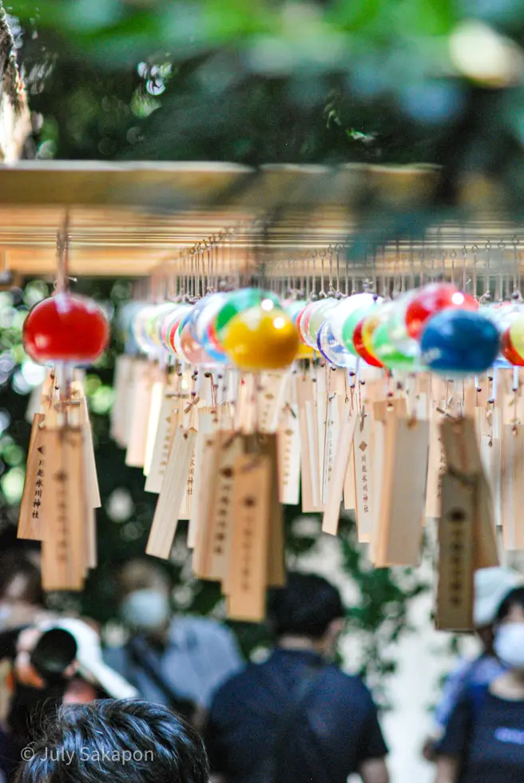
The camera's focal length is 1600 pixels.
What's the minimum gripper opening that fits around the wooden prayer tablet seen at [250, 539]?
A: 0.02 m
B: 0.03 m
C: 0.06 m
B
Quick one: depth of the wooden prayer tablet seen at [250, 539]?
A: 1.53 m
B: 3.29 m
A
